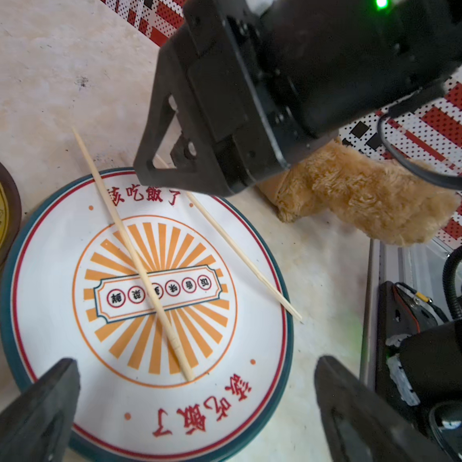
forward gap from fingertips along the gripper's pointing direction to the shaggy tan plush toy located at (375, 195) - 16 centimeters
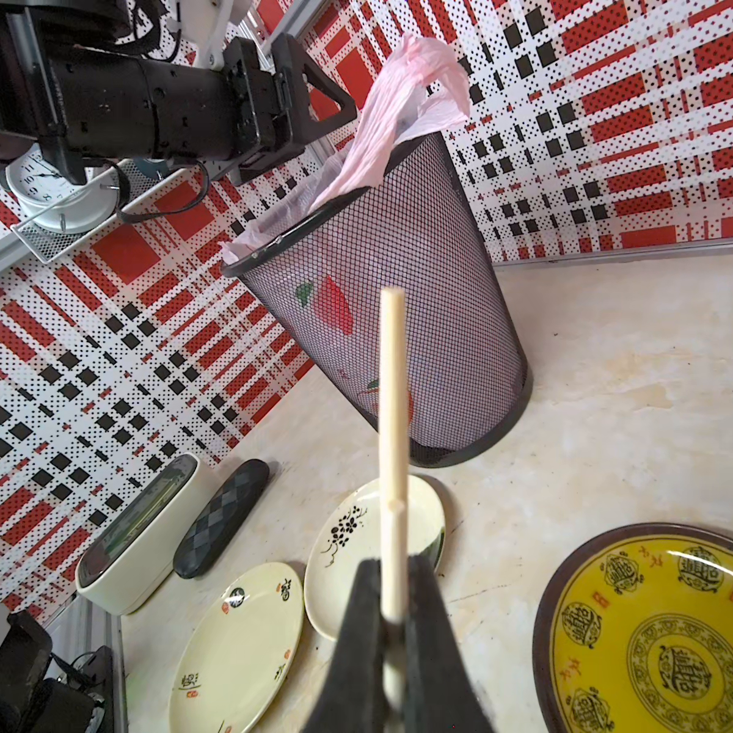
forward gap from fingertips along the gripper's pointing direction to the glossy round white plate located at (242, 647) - 18 centimeters
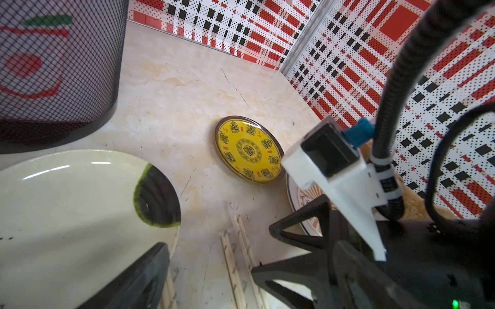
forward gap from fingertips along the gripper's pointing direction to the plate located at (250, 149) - 24 centimeters
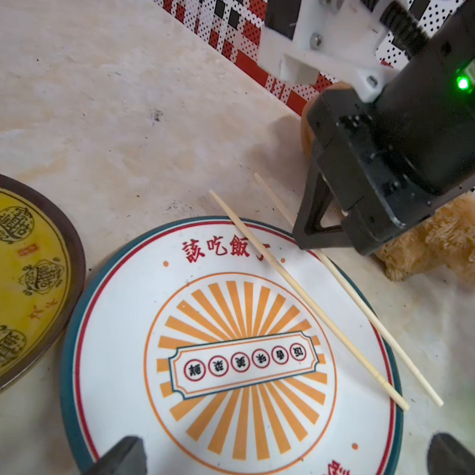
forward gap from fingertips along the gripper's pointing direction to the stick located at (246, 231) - 17 centimeters
